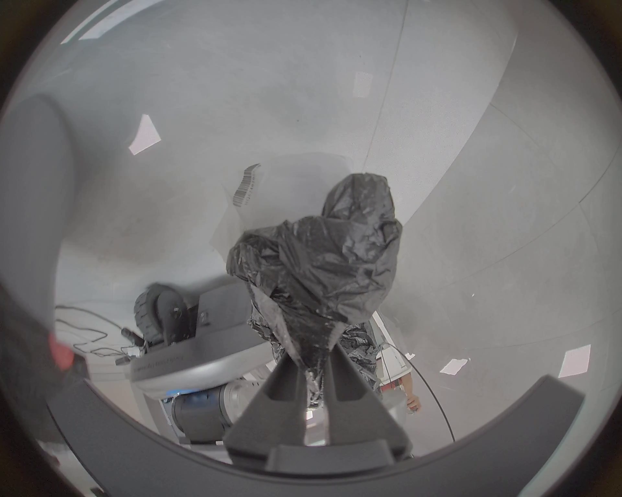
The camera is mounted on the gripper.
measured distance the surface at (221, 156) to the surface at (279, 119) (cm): 8.3
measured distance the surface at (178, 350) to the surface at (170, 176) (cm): 31.4
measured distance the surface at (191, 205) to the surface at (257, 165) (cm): 10.9
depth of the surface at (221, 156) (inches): 6.8
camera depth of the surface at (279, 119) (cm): 16.9
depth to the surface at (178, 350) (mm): 244
